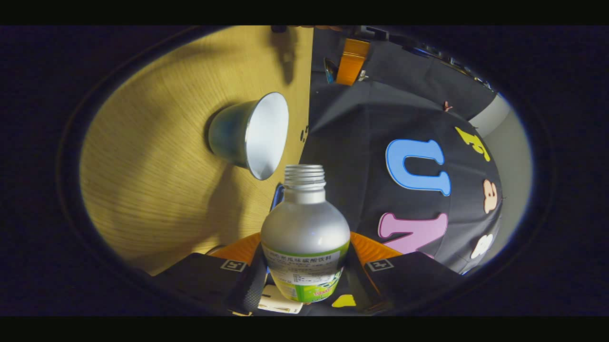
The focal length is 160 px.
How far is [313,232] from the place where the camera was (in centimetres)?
8.5

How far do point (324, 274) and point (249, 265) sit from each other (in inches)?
2.13

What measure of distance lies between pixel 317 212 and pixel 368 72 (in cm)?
67.9

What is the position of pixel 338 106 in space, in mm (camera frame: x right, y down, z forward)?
(124, -306, 528)

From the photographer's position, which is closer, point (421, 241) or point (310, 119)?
point (421, 241)

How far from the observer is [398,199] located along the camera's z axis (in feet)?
1.57

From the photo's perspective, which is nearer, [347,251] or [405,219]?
[347,251]

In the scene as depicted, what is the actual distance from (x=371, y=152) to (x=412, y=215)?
1.065 ft

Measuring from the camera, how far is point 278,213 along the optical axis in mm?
96

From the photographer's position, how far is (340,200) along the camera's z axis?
0.56m

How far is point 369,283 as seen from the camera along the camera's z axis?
0.182 ft

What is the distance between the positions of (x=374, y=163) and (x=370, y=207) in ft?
0.62

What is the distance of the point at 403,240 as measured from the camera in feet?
1.35

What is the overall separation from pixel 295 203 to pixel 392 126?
546 mm

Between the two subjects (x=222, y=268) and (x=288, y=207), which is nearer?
(x=222, y=268)

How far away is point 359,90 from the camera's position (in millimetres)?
484

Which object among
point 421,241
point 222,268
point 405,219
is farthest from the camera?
point 405,219

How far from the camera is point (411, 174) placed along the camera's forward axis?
47.3 cm

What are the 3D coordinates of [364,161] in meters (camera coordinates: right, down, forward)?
(0.212, -0.057, 0.521)

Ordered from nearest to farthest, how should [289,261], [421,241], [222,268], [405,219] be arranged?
[222,268] < [289,261] < [421,241] < [405,219]

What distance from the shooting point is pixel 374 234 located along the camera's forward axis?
510 mm

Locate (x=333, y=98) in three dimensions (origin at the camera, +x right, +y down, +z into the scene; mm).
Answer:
(109, -350, 527)

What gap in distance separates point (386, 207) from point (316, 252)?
0.52 meters
